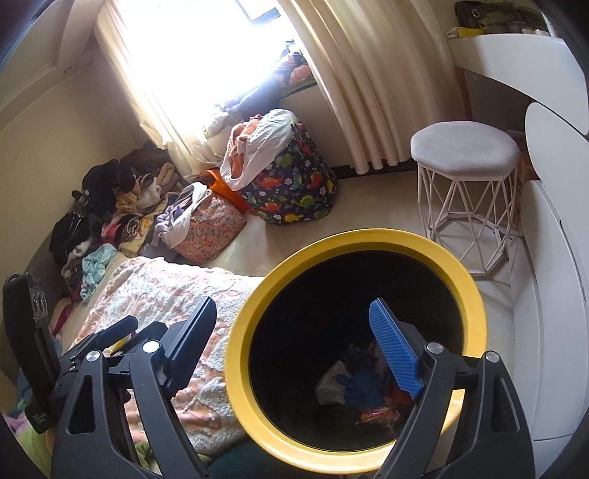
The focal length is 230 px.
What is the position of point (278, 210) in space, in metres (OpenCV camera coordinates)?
(-0.081, -0.172, 1.247)

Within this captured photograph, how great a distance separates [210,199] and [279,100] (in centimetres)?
80.5

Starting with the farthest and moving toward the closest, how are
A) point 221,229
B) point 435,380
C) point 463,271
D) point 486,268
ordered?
point 221,229
point 486,268
point 463,271
point 435,380

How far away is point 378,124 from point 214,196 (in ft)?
3.789

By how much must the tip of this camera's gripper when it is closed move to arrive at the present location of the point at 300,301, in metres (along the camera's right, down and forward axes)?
(0.009, 0.047, 0.178)

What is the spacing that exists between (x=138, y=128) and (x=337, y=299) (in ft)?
7.997

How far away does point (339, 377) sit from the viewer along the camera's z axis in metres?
0.303

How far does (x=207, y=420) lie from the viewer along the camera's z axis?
20.5 centimetres

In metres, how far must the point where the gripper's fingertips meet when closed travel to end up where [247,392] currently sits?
0.145

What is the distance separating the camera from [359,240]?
0.911ft

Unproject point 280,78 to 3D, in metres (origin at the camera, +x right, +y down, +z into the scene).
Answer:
(-0.073, -0.959, 1.072)

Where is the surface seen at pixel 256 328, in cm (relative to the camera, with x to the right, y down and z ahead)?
(-4.6, 10.8, 26.5)

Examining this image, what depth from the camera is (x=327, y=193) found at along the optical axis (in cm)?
123.7

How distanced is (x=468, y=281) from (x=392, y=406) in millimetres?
243

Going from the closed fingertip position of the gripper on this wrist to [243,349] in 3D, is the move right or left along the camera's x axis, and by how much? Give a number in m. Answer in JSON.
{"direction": "left", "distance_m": 0.059}

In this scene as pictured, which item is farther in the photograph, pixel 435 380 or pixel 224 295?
pixel 224 295

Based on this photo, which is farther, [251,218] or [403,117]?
[251,218]

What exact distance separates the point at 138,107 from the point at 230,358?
7.165 ft

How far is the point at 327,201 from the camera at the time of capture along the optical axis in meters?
1.245

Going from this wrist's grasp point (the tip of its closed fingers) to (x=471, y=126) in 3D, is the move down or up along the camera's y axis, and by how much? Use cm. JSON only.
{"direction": "up", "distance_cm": 39.6}

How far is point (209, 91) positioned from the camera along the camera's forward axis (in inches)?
61.93

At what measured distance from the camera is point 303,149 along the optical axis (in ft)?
3.572

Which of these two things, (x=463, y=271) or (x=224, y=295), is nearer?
(x=463, y=271)

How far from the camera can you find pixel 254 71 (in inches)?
50.72

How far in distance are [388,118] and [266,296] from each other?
1057mm

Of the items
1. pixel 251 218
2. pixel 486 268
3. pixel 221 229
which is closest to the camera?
pixel 486 268

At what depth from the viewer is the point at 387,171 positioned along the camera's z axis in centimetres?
123.4
